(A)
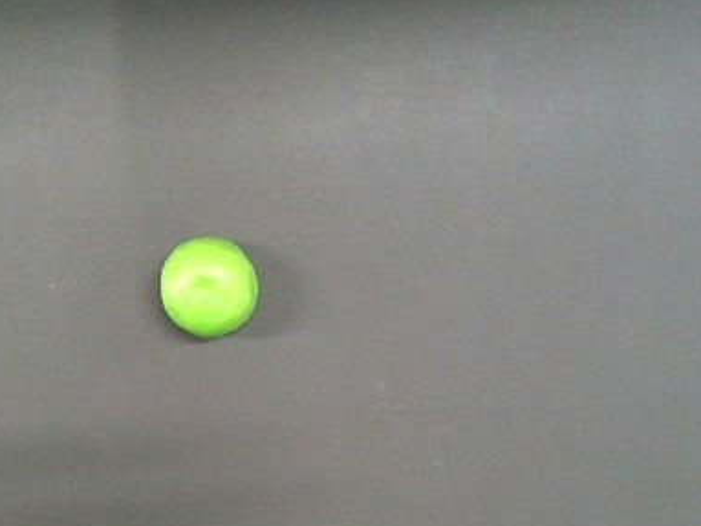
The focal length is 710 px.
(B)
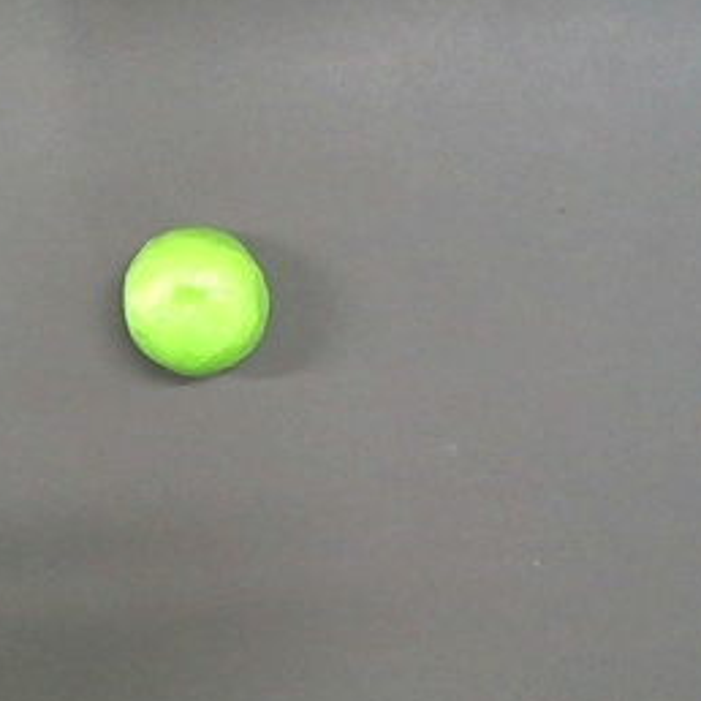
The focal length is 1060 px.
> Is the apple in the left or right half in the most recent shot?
left
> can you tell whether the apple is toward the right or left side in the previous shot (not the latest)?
left
